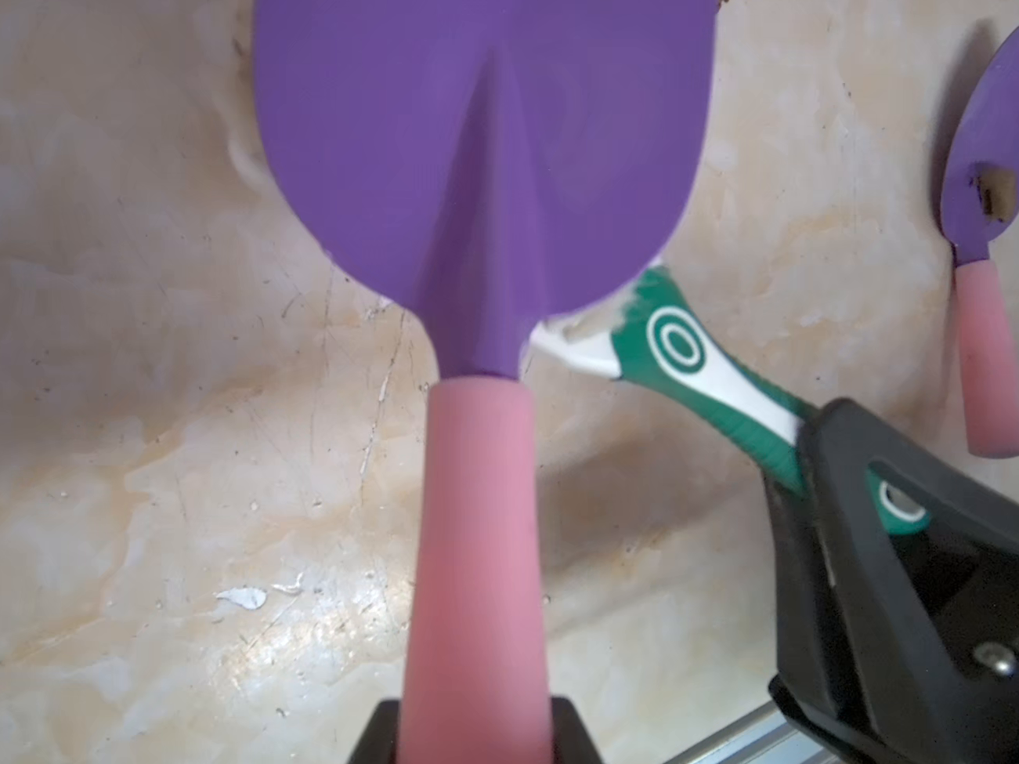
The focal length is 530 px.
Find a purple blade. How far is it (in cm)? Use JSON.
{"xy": [480, 106], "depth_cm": 8.8}
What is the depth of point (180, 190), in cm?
17.9
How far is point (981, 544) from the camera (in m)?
0.139
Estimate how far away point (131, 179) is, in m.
0.175
